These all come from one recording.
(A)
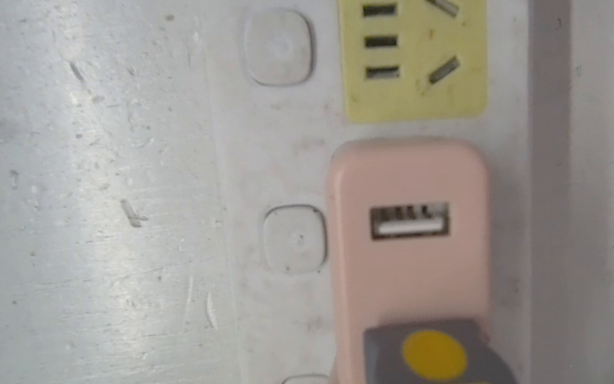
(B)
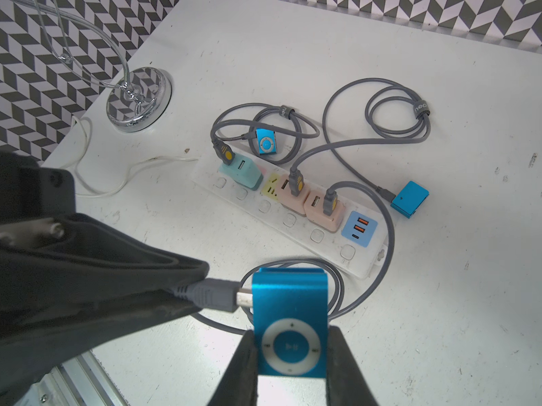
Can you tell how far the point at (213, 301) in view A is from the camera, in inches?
6.3
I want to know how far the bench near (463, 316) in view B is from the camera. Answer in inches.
9.8
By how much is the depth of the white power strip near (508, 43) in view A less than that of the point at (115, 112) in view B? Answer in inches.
15.8
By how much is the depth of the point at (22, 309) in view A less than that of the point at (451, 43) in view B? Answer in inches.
8.4
